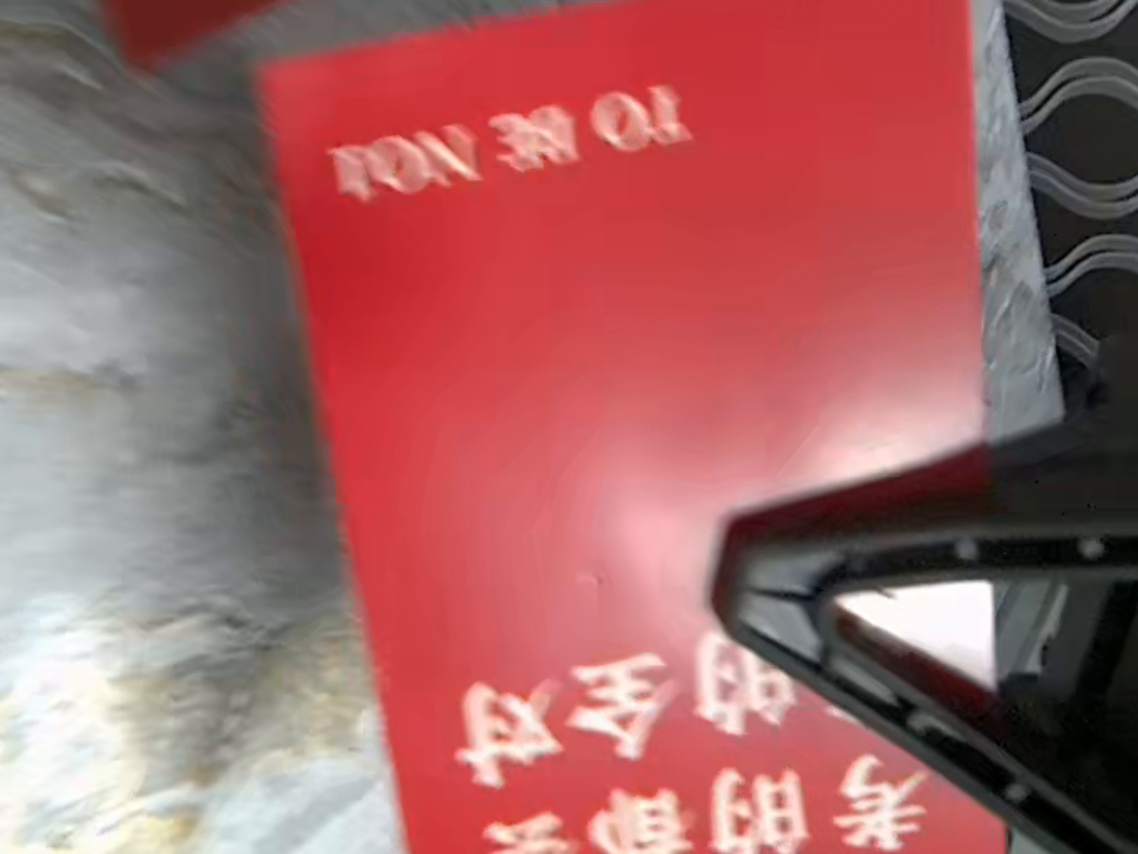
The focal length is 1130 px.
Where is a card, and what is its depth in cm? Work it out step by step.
Position in the image: (638, 211)
Endpoints: (345, 529), (980, 429)
Apparent size = √((980 − 345)² + (529 − 429)²) = 643 px
Actual size ≈ 9.5 cm
Depth = focal length × actual size ÷ apparent size = 1130 × 9.5 ÷ 643 = 16.7 cm
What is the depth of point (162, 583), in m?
0.198
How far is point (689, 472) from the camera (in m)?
0.166
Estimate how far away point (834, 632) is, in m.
0.165
